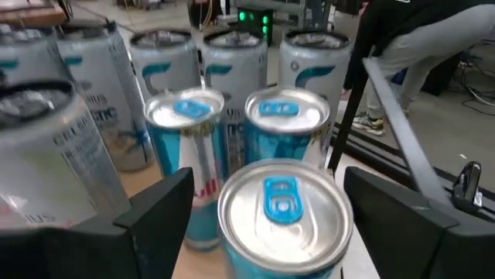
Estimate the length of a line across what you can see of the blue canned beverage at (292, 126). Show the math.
Real size ≈ 4.9 cm
Endpoints: (244, 124), (328, 128)
Apparent size = √((328 − 244)² + (128 − 124)²) = 84 px
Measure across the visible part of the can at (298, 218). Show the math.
Real size ≈ 4.6 cm
Endpoints: (219, 218), (352, 218)
Apparent size = 352 − 219 = 133 px
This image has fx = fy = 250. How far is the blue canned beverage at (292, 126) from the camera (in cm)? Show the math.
Depth = focal length × real size / apparent size = 250 × 4.9 / 84 = 14.6 cm
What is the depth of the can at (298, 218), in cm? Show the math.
Depth = focal length × real size / apparent size = 250 × 4.6 / 133 = 8.6 cm
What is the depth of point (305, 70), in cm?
18.8
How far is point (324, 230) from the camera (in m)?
0.084
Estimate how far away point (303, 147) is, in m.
0.139
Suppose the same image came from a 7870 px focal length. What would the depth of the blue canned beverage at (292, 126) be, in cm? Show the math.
Depth = focal length × real size / apparent size = 7870 × 4.9 / 84 = 459.1 cm
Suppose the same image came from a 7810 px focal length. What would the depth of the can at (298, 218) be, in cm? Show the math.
Depth = focal length × real size / apparent size = 7810 × 4.6 / 133 = 270.1 cm
